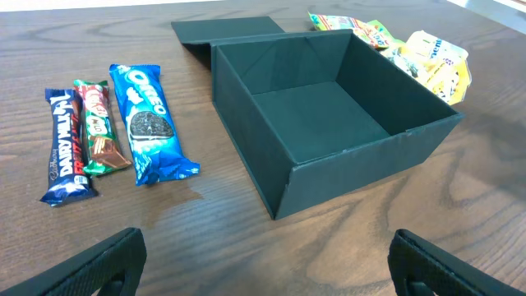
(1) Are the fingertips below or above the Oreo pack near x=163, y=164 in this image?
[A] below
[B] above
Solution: [A] below
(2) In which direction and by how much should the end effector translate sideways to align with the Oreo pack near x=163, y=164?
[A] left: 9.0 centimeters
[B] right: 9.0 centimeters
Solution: [A] left: 9.0 centimeters
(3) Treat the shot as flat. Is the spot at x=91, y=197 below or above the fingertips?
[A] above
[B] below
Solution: [A] above
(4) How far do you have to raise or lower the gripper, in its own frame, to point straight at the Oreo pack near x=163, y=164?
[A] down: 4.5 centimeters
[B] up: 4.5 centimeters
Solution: [A] down: 4.5 centimeters
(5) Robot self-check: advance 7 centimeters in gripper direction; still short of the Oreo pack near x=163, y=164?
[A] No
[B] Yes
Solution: [B] Yes
